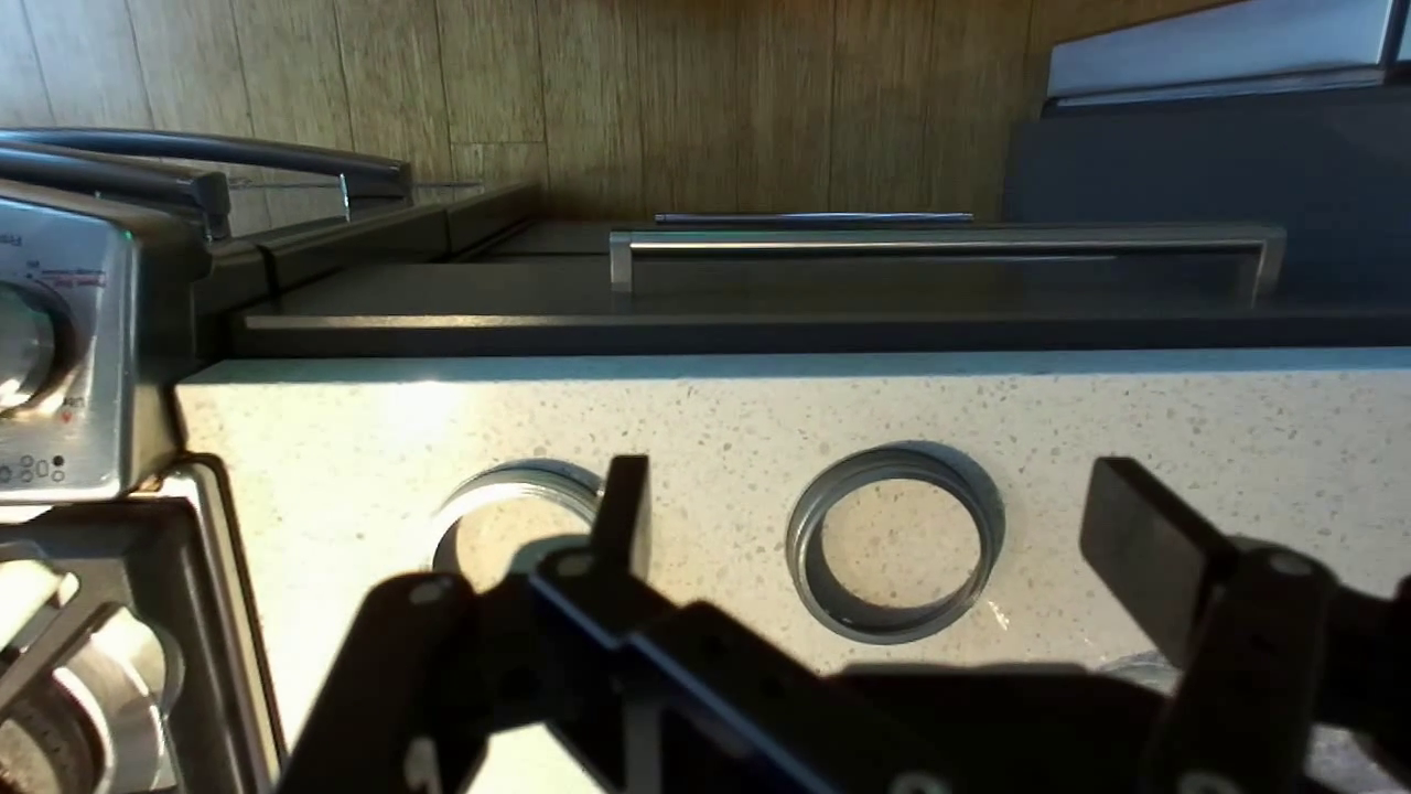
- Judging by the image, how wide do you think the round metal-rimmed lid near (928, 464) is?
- 9.4cm.
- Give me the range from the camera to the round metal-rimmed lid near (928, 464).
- 34.1cm.
